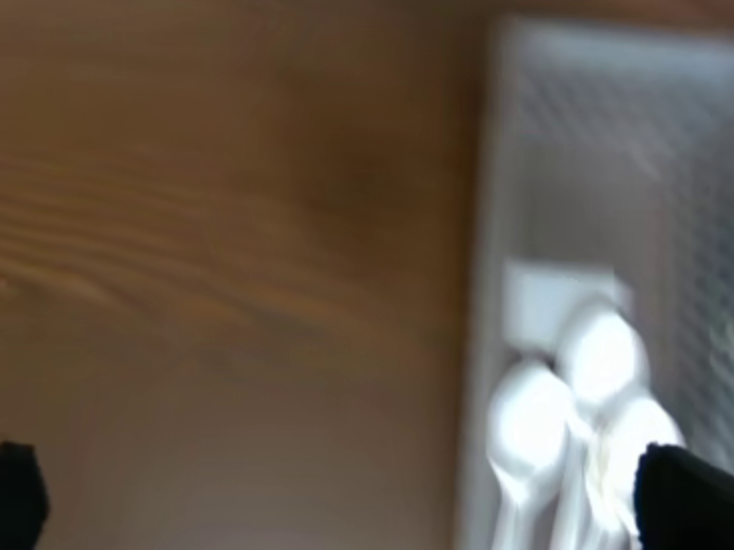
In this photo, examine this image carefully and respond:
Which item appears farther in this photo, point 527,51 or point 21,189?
point 21,189

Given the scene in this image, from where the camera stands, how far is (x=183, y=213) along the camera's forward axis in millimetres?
361

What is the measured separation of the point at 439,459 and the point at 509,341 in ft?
0.237

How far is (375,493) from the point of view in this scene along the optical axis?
13.27 inches

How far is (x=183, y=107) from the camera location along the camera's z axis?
0.374 m

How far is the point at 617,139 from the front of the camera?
37.3 centimetres

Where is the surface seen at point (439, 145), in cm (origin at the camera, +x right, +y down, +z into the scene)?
(4.1, -7.5, 37.6)

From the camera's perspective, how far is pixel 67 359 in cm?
34.2

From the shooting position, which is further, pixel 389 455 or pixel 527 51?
pixel 389 455

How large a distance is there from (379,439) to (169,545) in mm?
119

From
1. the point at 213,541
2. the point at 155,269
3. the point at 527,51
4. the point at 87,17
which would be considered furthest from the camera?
the point at 87,17

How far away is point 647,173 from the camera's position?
374 millimetres

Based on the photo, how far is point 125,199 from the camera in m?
0.361

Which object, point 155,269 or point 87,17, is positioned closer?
point 155,269

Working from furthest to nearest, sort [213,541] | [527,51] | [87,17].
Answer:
[87,17], [213,541], [527,51]

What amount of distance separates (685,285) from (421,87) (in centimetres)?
18.2

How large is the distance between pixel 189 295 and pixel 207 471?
93 millimetres

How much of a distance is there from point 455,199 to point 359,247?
6.1 cm

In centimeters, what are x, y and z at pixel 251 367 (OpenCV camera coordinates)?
(-6.2, 4.9, 34.6)

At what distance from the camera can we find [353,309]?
355mm

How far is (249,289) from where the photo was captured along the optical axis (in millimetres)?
354

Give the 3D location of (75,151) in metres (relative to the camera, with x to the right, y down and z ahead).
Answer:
(-0.170, -0.072, 0.366)

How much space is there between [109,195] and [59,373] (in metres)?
0.102
